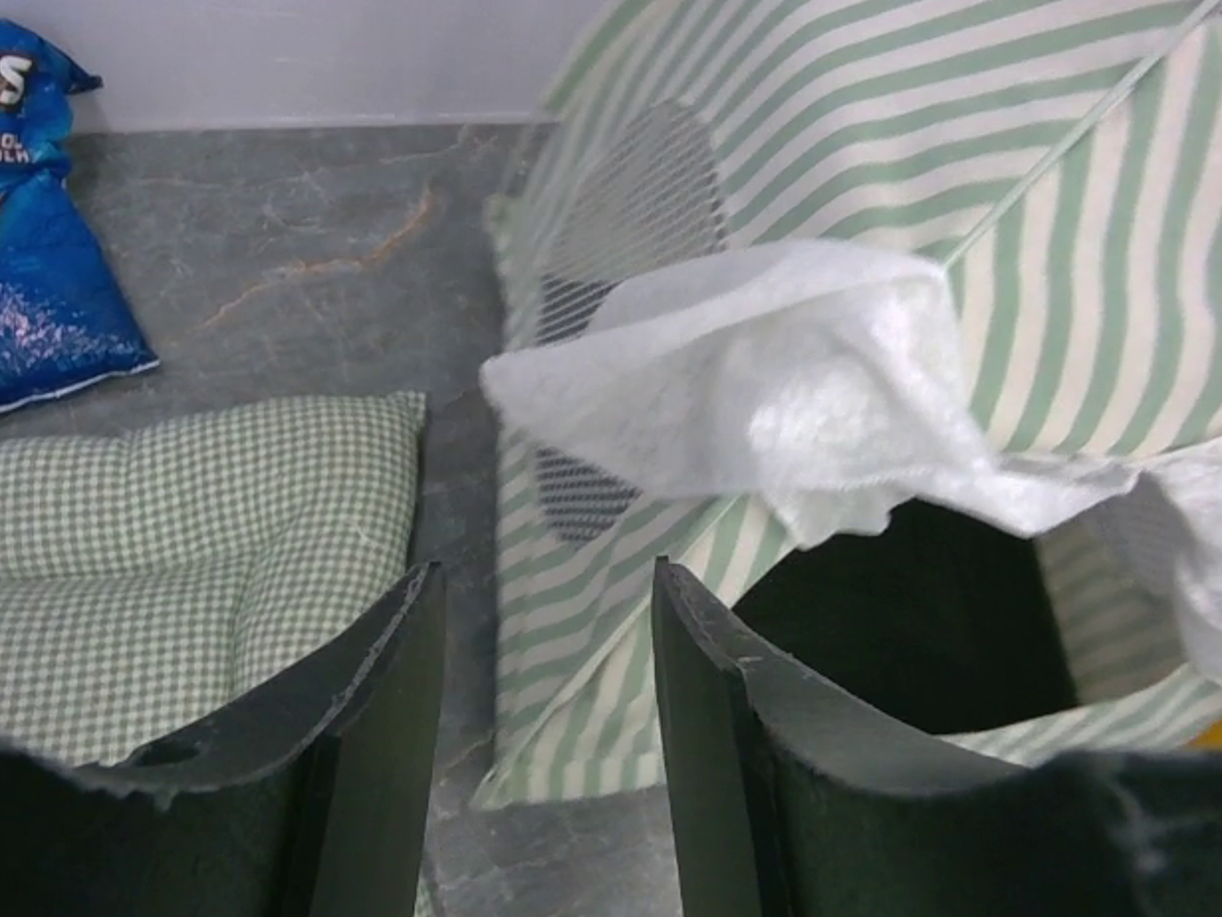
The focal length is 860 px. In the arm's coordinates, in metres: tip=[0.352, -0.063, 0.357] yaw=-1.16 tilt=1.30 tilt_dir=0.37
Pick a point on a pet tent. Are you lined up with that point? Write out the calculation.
Pet tent: at (1197, 300)
Where the gripper would land if it went straight down: (461, 763)
Error right in the picture ≈ 0.226 m
Error up in the picture ≈ 0.124 m
Picture right, in the arm's axes = (cos(yaw), sin(yaw)) = (cos(-1.16), sin(-1.16)) = (0.399, -0.917)
Picture up, in the arm's axes = (-sin(yaw), cos(yaw)) = (0.917, 0.399)
Move = error right × picture right + error up × picture up = 0.226 × (0.399, -0.917) + 0.124 × (0.917, 0.399) = (0.204, -0.158) m
Target = tip + move = (0.352, -0.063) + (0.204, -0.158) = (0.556, -0.221) m
Length of the move = √(0.204² + (-0.158)²) = 0.258 m
Lined up (within 0.02 m)? 0.258 ≥ 0.02, so no
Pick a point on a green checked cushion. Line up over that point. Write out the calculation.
Green checked cushion: at (46, 590)
Where the gripper would land if it went straight down: (461, 763)
Error right in the picture ≈ -0.209 m
Error up in the picture ≈ 0.073 m
Picture right, in the arm's axes = (cos(yaw), sin(yaw)) = (cos(-1.16), sin(-1.16)) = (0.399, -0.917)
Picture up, in the arm's axes = (-sin(yaw), cos(yaw)) = (0.917, 0.399)
Move = error right × picture right + error up × picture up = -0.209 × (0.399, -0.917) + 0.073 × (0.917, 0.399) = (-0.016, 0.221) m
Target = tip + move = (0.352, -0.063) + (-0.016, 0.221) = (0.336, 0.158) m
Length of the move = √((-0.016)² + 0.221²) = 0.222 m
Lined up already (within 0.02 m)? 0.222 ≥ 0.02, so no
